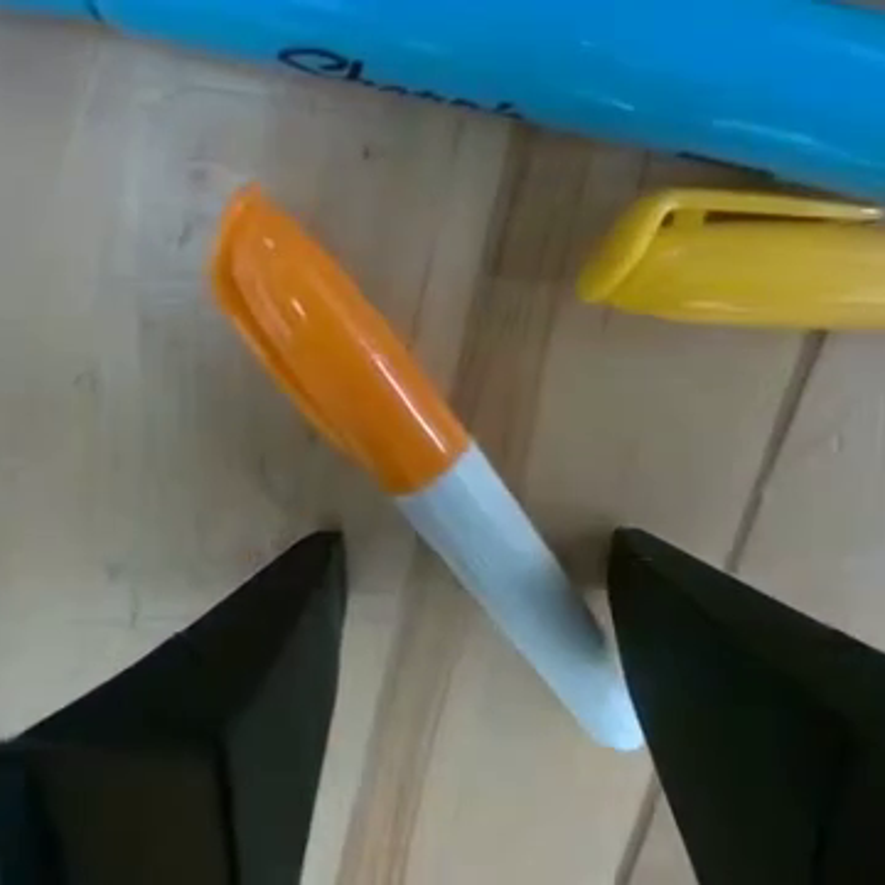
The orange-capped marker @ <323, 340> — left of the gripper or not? Yes
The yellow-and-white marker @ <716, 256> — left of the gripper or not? No
